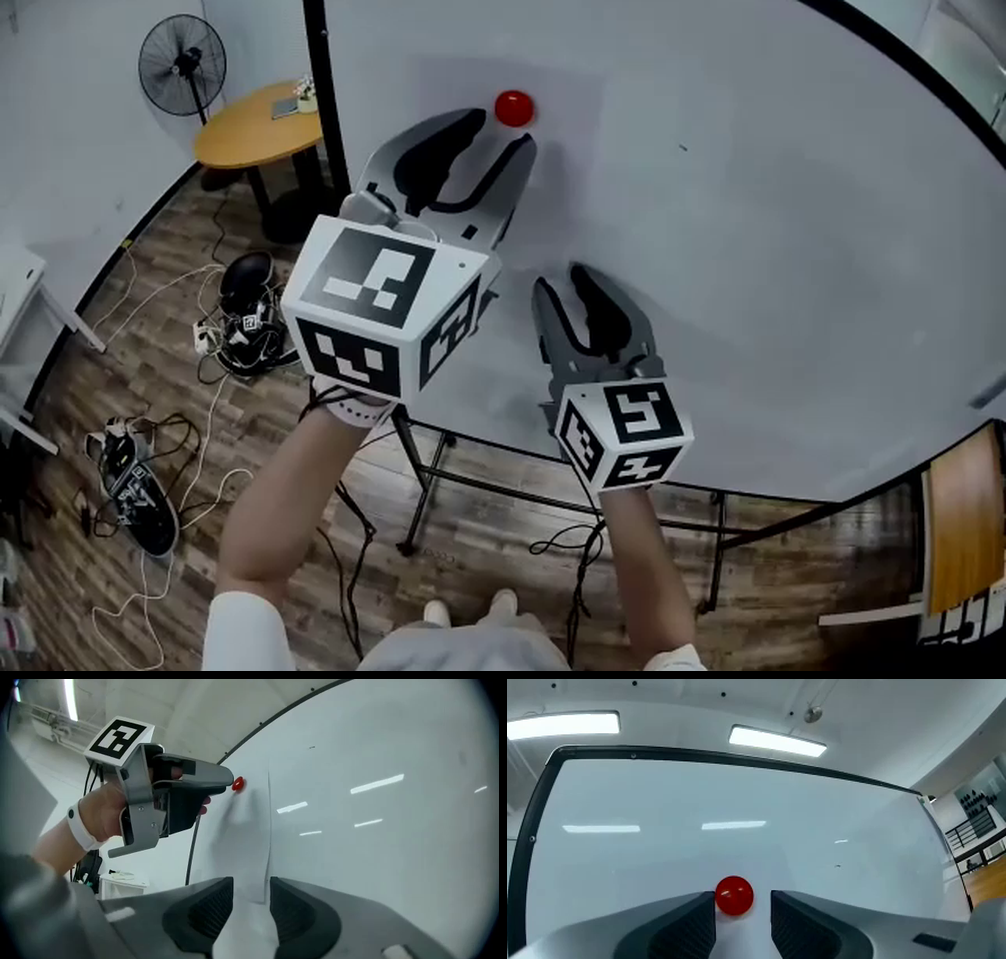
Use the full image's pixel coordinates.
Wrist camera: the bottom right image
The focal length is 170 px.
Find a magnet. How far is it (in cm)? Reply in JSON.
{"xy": [733, 897], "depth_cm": 11.7}
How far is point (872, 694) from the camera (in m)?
2.303
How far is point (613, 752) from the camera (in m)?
0.153
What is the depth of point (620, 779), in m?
0.142
